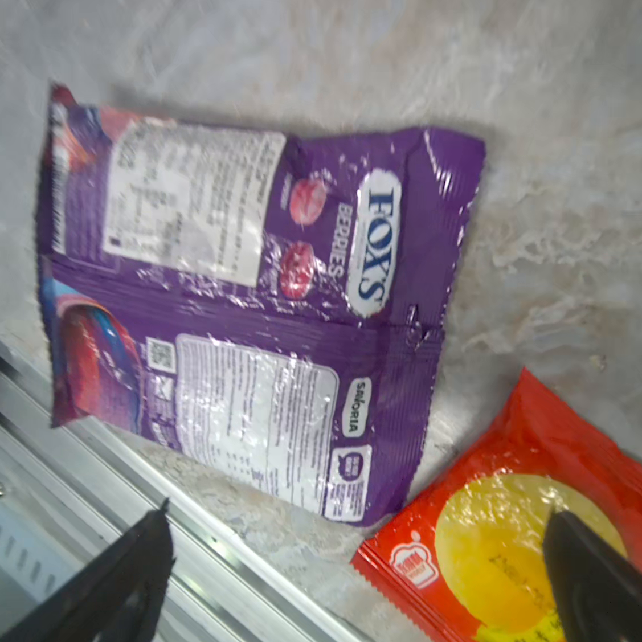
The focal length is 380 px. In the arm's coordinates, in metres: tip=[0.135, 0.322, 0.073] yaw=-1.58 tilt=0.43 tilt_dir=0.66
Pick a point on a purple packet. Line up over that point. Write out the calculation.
Purple packet: at (250, 261)
Spot straight below the gripper: (392, 442)
Error right in the picture ≈ -0.046 m
Error up in the picture ≈ 0.062 m
Picture right, in the arm's axes = (cos(yaw), sin(yaw)) = (cos(-1.58), sin(-1.58)) = (-0.009, -1.000)
Picture up, in the arm's axes = (-sin(yaw), cos(yaw)) = (1.000, -0.009)
Move = error right · picture right + error up · picture up = -0.046 · (-0.009, -1.000) + 0.062 · (1.000, -0.009) = (0.062, 0.045) m
Target = tip + move = (0.135, 0.322) + (0.062, 0.045) = (0.197, 0.367) m
Length of the move = √(0.062² + 0.045²) = 0.077 m
Lined up to begin with (within 0.02 m)? 0.077 ≥ 0.02, so no
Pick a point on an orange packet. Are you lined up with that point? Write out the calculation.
Orange packet: at (455, 562)
Spot straight below the gripper: (392, 442)
Error right in the picture ≈ 0.023 m
Error up in the picture ≈ -0.040 m
Picture right, in the arm's axes = (cos(yaw), sin(yaw)) = (cos(-1.58), sin(-1.58)) = (-0.009, -1.000)
Picture up, in the arm's axes = (-sin(yaw), cos(yaw)) = (1.000, -0.009)
Move = error right · picture right + error up · picture up = 0.023 · (-0.009, -1.000) + (-0.040) · (1.000, -0.009) = (-0.040, -0.023) m
Target = tip + move = (0.135, 0.322) + (-0.040, -0.023) = (0.095, 0.299) m
Length of the move = √((-0.040)² + (-0.023)²) = 0.046 m
Lined up (within 0.02 m)? 0.046 ≥ 0.02, so no
